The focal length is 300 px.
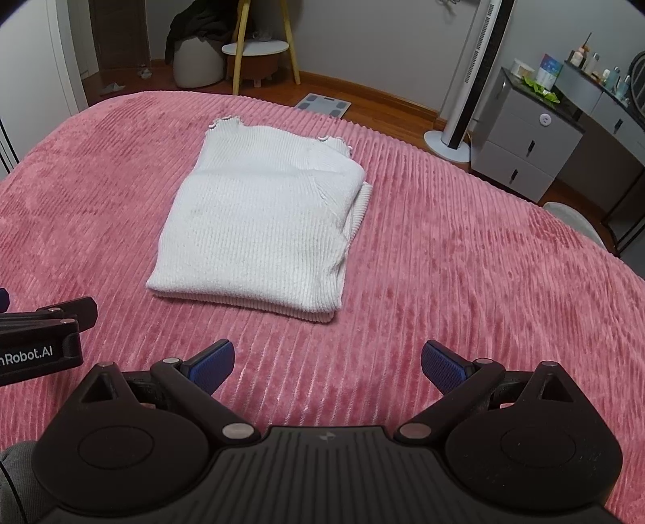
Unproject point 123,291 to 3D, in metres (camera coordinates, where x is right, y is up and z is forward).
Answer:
(-0.223, -0.020, 0.276)

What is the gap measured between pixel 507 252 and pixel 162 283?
443mm

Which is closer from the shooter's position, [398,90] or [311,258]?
[311,258]

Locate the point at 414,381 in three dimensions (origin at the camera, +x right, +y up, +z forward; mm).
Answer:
(86, -106, 274)

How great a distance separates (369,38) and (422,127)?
62.4cm

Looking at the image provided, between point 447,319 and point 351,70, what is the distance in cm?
177.7

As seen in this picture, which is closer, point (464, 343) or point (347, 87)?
point (464, 343)

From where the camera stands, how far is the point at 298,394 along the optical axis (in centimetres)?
25.5

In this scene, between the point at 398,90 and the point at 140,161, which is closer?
the point at 140,161

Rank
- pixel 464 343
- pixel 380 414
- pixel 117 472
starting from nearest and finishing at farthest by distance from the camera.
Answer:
pixel 117 472 → pixel 380 414 → pixel 464 343

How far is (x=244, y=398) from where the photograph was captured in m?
0.247

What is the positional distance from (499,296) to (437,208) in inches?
5.91

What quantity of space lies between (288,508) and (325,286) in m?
0.261

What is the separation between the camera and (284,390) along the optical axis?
10.09 inches

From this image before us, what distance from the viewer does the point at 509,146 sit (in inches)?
42.91

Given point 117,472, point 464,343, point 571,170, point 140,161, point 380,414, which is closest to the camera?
point 117,472

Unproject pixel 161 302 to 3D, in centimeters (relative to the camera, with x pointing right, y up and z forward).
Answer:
(-17.4, -3.1, 28.1)

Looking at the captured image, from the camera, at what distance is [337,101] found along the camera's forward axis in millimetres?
1551

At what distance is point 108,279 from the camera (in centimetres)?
27.9

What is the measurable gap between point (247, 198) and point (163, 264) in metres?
0.129

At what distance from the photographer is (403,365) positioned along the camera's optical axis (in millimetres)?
280

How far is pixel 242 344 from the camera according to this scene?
27.6cm

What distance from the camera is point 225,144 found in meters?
0.401
